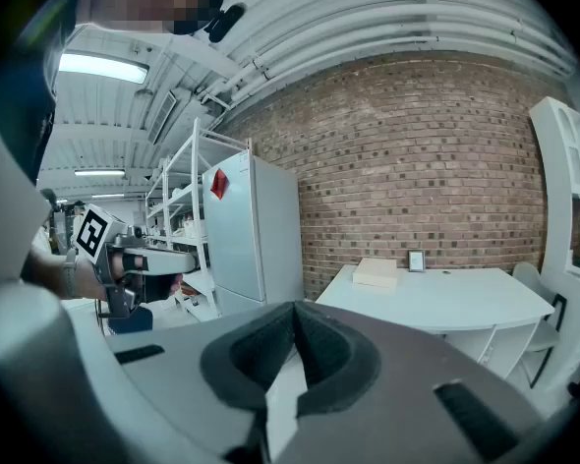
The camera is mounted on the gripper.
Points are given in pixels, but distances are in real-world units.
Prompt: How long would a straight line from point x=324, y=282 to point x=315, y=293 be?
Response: Around 15.7 cm

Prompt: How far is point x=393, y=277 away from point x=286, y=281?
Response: Around 68.9 cm

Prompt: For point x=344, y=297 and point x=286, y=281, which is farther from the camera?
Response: Point x=286, y=281

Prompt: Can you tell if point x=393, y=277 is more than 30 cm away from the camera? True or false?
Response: True

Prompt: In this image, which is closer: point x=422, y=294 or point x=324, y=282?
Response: Point x=422, y=294

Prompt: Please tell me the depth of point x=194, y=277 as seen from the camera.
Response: Around 129.5 cm

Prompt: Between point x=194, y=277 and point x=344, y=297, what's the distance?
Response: Around 136.0 cm

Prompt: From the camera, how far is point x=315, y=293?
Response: Around 130.0 cm

